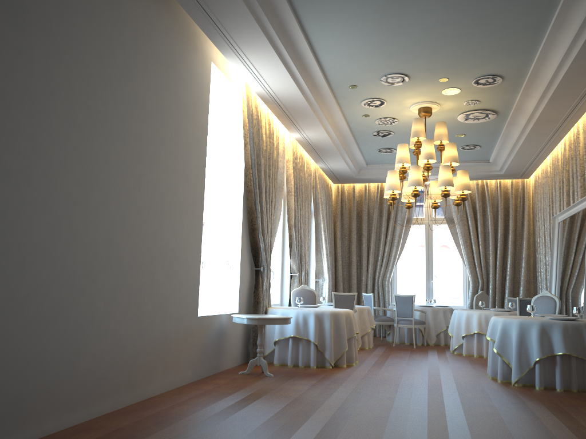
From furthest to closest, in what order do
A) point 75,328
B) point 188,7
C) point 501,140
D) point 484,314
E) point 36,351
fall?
1. point 501,140
2. point 484,314
3. point 188,7
4. point 75,328
5. point 36,351

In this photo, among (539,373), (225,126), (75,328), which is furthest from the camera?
(225,126)

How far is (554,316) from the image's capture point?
672 centimetres

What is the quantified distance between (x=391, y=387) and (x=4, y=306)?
14.3ft

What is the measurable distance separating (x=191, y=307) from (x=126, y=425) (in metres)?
2.07

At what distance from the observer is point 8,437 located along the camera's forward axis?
340 cm

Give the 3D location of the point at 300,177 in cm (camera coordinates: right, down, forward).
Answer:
(16, -87, 1052)

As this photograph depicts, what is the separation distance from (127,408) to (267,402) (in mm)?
1321

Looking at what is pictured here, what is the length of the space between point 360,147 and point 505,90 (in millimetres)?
3833

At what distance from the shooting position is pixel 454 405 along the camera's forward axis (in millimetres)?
5154

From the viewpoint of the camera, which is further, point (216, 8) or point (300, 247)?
point (300, 247)

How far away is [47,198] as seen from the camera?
148 inches

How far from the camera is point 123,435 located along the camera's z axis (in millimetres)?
3796

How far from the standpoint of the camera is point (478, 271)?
1260 cm

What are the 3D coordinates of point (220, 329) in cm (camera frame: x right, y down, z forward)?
(-98, 148, 684)

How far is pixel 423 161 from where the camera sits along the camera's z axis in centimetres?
827

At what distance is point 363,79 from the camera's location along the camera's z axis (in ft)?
25.3

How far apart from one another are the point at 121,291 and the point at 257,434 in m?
1.80

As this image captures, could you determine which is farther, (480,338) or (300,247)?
(300,247)

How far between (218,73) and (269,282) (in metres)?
3.31

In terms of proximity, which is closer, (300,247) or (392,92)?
(392,92)

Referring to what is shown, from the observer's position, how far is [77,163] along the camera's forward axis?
408 cm

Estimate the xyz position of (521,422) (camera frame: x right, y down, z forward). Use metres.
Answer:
(2.04, 1.81, 4.53)
